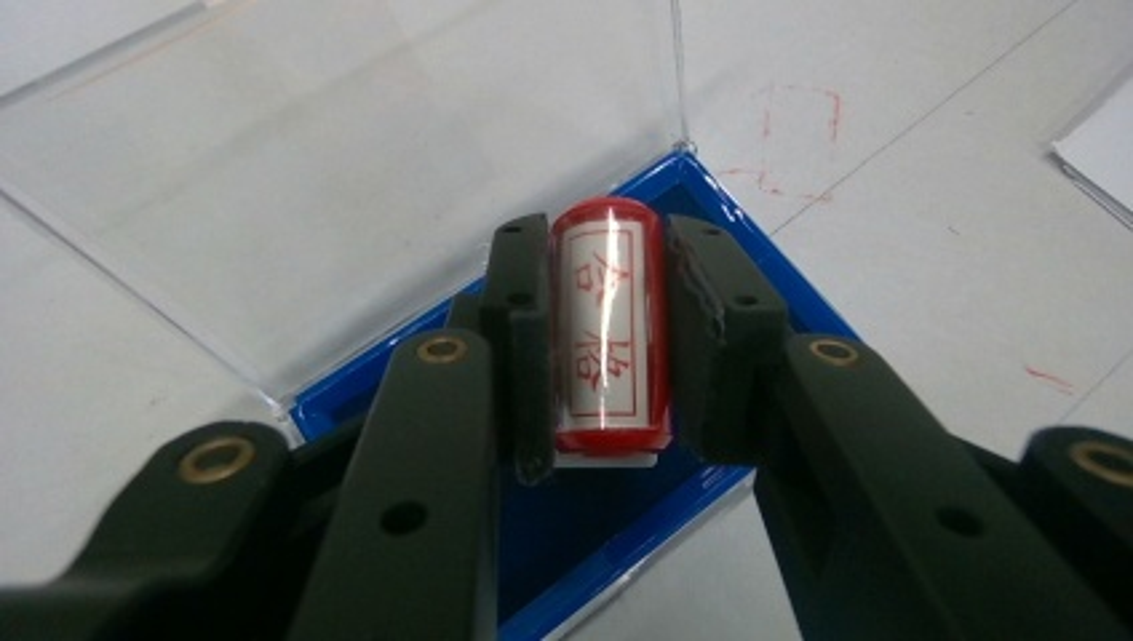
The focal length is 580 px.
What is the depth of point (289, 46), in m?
0.203
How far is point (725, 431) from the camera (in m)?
0.087
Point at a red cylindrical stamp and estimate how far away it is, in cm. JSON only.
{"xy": [607, 233], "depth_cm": 9.9}
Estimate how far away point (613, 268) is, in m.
0.098
